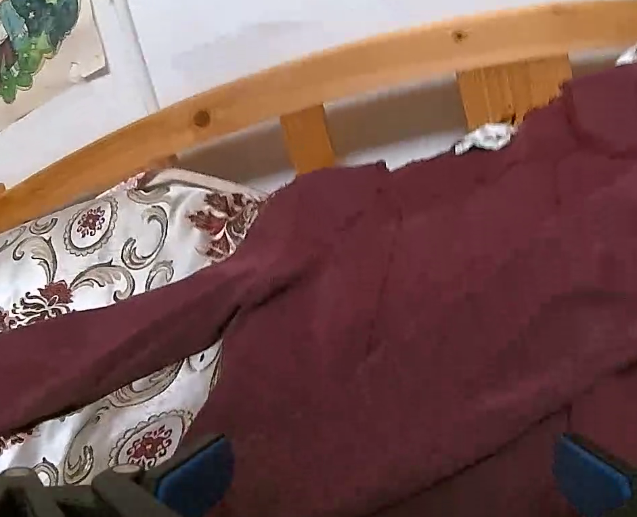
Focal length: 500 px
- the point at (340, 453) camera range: 236 millimeters
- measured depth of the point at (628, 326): 208 millimeters
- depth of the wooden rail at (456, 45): 449 millimeters
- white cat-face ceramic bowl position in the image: not found
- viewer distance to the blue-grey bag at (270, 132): no blue-grey bag visible
